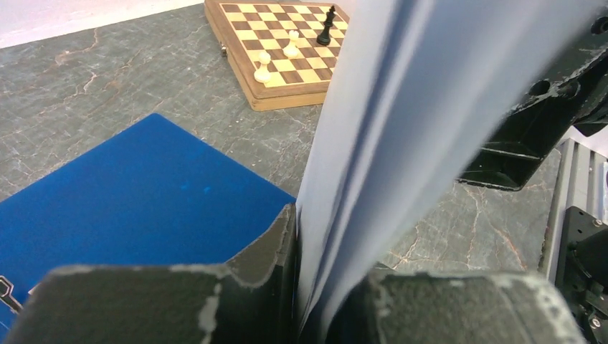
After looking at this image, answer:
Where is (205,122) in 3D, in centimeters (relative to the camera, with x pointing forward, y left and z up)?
(40.4, 13.5, 6.6)

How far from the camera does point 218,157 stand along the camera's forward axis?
14.70 inches

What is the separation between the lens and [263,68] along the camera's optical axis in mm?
455

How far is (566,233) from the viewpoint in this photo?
0.408m

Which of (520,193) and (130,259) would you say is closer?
(130,259)

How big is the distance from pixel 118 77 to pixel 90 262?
0.877 feet

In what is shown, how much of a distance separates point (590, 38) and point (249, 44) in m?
0.450

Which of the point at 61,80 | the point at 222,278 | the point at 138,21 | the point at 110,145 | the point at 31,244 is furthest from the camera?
the point at 138,21

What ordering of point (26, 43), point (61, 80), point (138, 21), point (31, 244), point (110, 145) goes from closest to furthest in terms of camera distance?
1. point (31, 244)
2. point (110, 145)
3. point (61, 80)
4. point (26, 43)
5. point (138, 21)

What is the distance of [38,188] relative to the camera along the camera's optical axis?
299mm

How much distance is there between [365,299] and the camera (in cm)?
3.2

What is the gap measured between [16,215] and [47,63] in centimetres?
23.8

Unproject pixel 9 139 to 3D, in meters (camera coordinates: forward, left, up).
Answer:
(0.326, 0.317, 0.036)

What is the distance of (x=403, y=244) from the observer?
0.354 metres

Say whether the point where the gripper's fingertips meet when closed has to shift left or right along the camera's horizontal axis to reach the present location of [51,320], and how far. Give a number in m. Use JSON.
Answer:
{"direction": "left", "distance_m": 0.024}

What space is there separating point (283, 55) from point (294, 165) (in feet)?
0.696

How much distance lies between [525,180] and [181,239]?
11.24 inches

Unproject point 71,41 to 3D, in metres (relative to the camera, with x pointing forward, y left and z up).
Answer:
(0.446, 0.346, 0.192)

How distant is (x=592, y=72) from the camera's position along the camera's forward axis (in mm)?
144

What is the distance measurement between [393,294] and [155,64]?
51.7 centimetres

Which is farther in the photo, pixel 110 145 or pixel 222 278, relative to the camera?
pixel 110 145

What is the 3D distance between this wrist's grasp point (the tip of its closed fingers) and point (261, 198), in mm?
207

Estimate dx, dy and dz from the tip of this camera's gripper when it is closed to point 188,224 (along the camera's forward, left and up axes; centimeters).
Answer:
(16.2, 12.0, -3.3)

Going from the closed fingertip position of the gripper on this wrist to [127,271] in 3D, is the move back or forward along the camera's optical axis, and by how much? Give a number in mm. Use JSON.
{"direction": "back", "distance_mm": 116}

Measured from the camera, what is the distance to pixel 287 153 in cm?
40.3

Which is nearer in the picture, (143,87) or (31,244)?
(31,244)

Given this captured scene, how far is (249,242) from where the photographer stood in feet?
1.031
